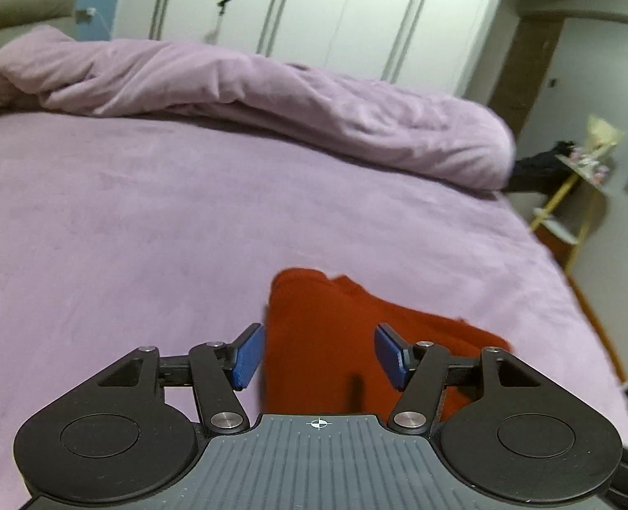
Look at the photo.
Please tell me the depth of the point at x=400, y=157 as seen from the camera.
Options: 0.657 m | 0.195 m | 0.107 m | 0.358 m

0.657 m

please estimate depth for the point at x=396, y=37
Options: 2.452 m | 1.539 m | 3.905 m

1.539 m

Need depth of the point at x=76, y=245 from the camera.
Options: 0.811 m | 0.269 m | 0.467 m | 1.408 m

0.269 m

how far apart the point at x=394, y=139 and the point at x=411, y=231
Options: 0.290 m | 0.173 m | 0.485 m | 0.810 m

0.290 m

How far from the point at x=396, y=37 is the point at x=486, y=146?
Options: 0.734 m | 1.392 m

1.392 m

